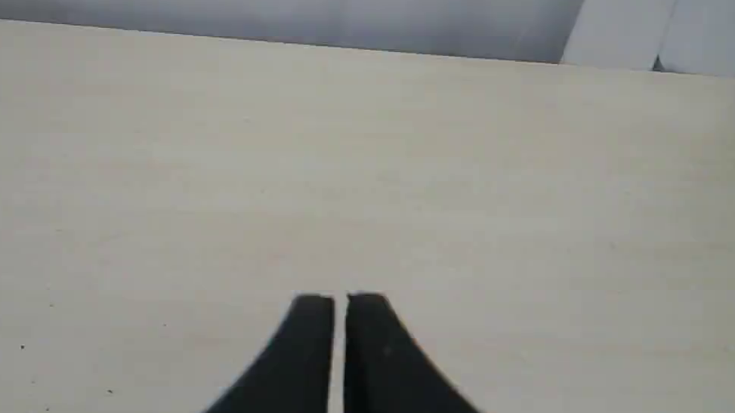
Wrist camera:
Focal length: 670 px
camera-to-spot at 162,221 distance ... 41.3 cm
the spot at 542,315 distance from the spot at 564,278 ... 4.1 cm
farther one between the spot at 32,107 and the spot at 564,278 ... the spot at 32,107
